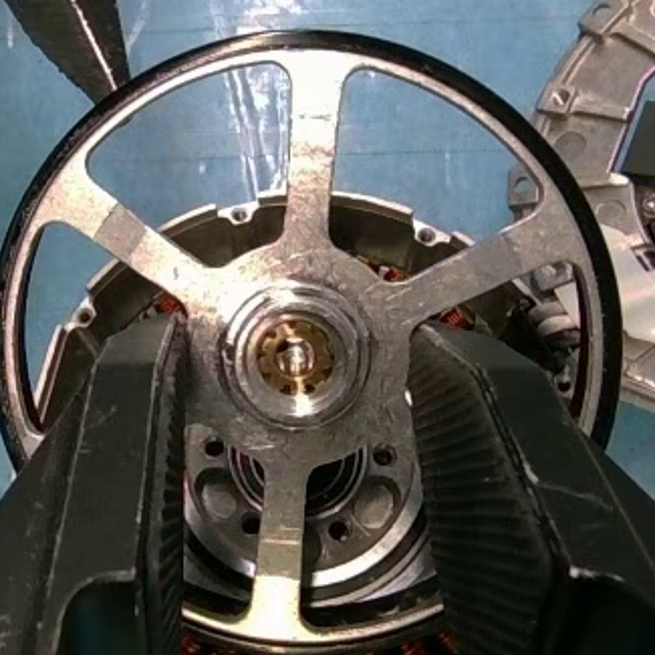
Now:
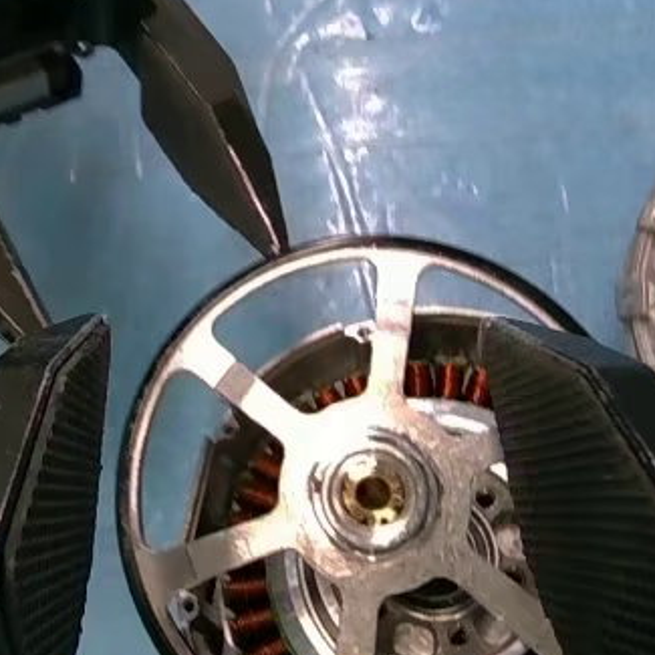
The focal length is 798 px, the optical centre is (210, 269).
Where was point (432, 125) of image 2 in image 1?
[331, 5]
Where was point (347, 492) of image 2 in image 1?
moved
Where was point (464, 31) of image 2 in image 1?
out of view
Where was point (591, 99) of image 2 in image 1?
out of view
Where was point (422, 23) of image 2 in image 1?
out of view
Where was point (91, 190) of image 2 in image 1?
out of view
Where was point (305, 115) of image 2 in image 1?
out of view
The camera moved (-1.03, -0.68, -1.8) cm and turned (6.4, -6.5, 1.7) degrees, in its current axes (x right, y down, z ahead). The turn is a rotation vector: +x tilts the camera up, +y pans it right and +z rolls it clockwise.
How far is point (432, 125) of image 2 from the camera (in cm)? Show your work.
Match in image 1: (331, 5)
Lens distortion: small
Without the rotation = (331, 5) rotated by (-6.4, 6.5, -1.7) degrees = (414, 91)
Disparity in y = 91 - 125 = -34 px
Pixels from centre = 91 - 269 = -178 px
Depth = (focal length * move down - pixels from centre * move ahead) / disparity = (798 * (-0.68) - (-178) * (-1.8)) / (-34) = (-542.64 - 320.4) / (-34) = -863.04 / (-34) = 25.4 cm
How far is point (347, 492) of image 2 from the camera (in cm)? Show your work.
Match in image 1: it moved, so can't triangulate
Depth ≈ 11.1 cm
